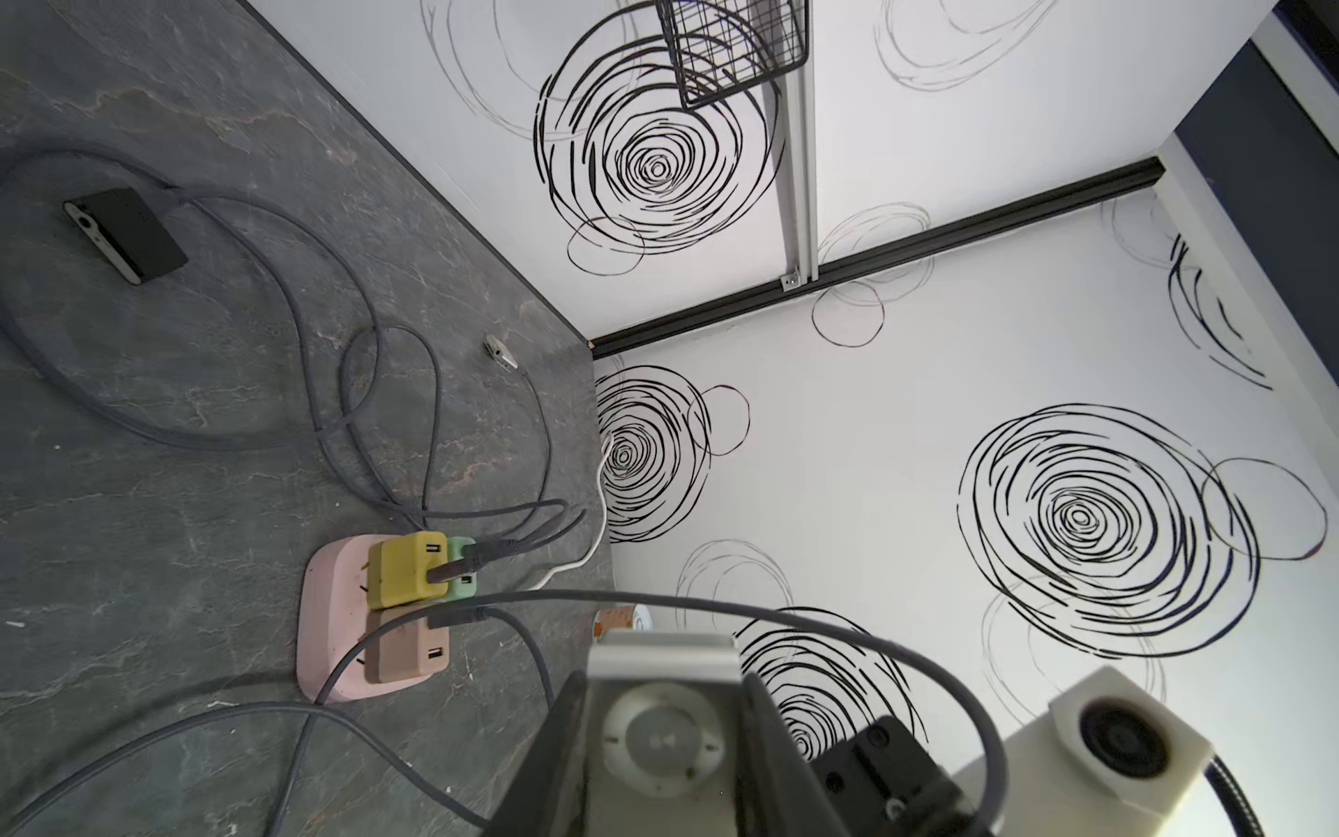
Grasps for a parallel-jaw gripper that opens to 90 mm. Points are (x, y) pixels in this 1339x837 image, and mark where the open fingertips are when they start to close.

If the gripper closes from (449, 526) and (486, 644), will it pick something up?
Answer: Yes

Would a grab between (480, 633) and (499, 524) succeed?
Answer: Yes

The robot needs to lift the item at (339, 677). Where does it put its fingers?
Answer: [[450, 530], [485, 640]]

